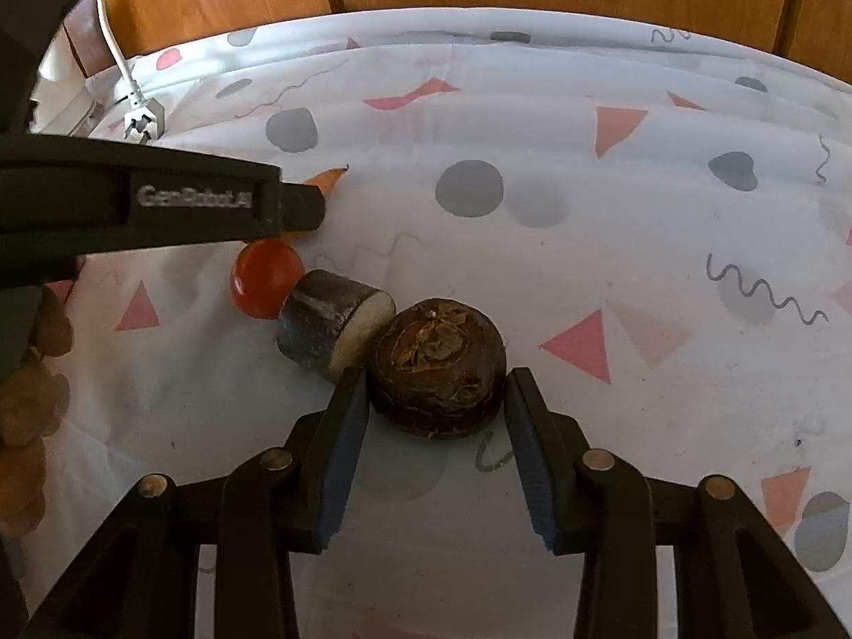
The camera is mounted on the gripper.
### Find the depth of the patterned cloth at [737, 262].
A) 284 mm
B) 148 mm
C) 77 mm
B) 148 mm

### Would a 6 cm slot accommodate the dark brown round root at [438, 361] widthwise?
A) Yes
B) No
A) Yes

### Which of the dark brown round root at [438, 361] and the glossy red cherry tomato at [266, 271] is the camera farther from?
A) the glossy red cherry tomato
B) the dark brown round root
A) the glossy red cherry tomato

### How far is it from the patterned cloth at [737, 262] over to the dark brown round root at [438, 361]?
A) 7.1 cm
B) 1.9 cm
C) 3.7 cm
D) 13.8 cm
D) 13.8 cm

